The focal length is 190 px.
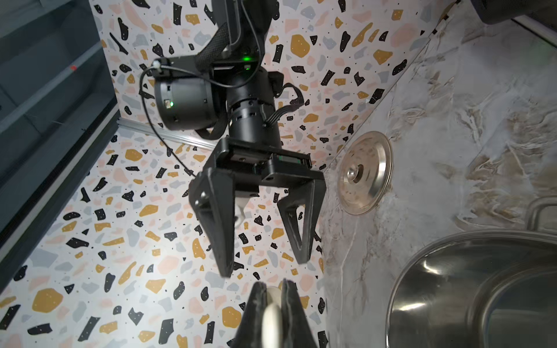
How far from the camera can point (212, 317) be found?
60.5 centimetres

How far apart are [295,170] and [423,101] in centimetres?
48.3

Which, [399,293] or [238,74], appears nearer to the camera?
[238,74]

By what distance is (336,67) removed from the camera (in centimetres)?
64.0

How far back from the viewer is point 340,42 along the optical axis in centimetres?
59.0

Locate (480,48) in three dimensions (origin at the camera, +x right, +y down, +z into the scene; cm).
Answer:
(40.1, -24.3, 38.2)

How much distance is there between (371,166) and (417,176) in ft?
0.49

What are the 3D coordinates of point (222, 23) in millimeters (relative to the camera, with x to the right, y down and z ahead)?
(-50, -141, 186)

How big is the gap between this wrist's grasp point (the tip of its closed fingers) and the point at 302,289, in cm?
72.2

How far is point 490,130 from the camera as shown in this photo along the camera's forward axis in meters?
0.34

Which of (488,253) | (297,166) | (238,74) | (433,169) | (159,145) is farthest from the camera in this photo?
(159,145)

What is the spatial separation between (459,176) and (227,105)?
433 millimetres

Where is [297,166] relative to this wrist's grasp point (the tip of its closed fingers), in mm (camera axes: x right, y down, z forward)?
(21, -63, 89)

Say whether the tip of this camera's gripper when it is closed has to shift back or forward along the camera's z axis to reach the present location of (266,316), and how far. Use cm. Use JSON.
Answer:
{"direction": "back", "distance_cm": 2.1}

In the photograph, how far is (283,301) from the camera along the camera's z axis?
0.265 ft

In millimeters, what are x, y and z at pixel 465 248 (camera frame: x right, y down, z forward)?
(256, 85, 262)

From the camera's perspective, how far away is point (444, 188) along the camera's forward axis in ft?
1.27

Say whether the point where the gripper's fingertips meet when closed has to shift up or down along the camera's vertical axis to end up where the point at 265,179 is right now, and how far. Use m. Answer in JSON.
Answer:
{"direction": "up", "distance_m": 0.051}

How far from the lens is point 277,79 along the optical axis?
24.3 centimetres

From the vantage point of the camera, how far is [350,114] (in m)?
0.75

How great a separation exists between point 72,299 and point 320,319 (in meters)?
0.75

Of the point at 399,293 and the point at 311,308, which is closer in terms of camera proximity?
the point at 399,293

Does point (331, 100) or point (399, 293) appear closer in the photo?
point (399, 293)

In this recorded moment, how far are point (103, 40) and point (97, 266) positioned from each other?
0.69m

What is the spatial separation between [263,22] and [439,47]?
1.689ft

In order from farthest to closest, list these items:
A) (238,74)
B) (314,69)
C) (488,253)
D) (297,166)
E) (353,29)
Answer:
1. (314,69)
2. (353,29)
3. (488,253)
4. (238,74)
5. (297,166)

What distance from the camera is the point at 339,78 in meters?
0.66
